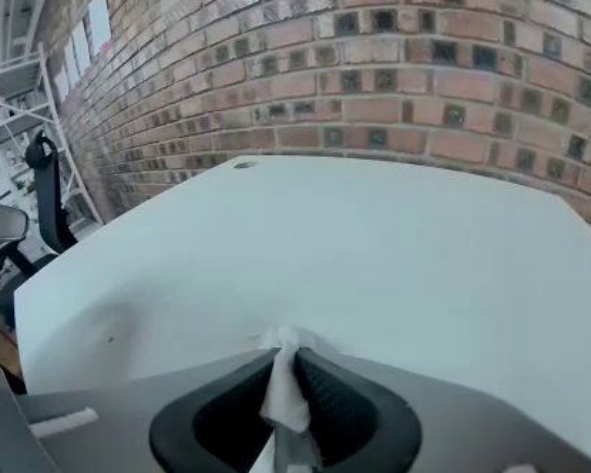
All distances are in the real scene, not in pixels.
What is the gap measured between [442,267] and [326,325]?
0.120 m

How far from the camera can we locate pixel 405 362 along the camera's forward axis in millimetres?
109

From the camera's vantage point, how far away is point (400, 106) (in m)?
0.373

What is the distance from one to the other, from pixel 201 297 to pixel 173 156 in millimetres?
792

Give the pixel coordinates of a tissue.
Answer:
[289,408]

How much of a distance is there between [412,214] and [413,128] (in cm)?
25.8

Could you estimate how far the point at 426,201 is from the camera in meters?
0.274

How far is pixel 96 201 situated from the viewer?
5.014ft

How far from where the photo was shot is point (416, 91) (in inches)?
13.60

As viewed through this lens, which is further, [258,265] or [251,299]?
[258,265]

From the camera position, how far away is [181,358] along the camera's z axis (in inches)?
4.71

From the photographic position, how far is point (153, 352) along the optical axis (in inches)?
4.80

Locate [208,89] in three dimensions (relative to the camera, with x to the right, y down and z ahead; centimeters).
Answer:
(-24.9, -43.0, 52.8)

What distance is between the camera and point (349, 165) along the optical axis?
1.383 feet

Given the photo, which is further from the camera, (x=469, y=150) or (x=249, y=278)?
(x=469, y=150)

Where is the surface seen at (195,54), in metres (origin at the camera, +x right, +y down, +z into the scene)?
(-0.283, -0.528, 0.479)
